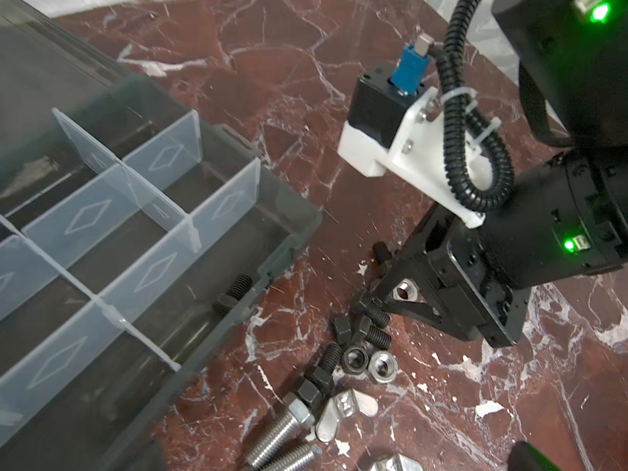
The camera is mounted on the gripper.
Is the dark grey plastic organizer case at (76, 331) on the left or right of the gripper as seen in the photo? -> left
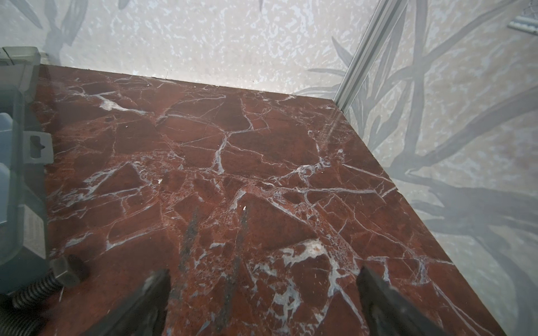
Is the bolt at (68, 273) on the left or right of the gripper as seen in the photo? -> left
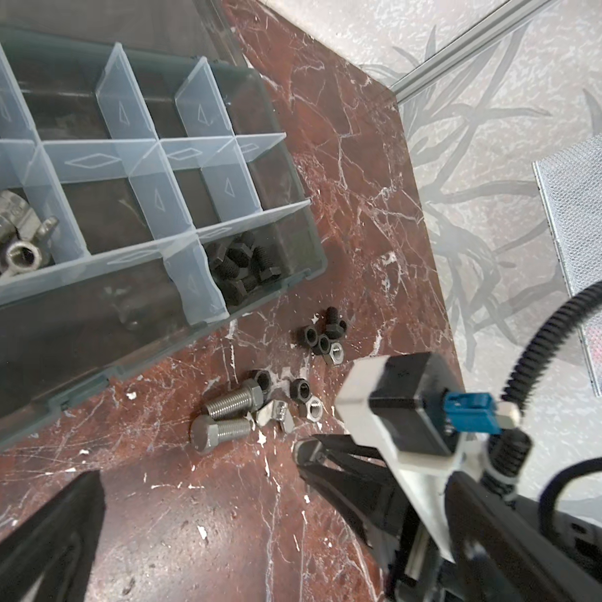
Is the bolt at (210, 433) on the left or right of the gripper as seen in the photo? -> left
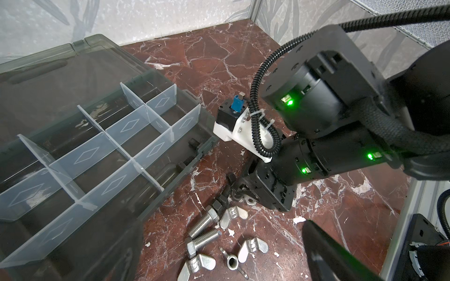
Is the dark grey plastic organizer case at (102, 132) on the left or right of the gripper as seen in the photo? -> left
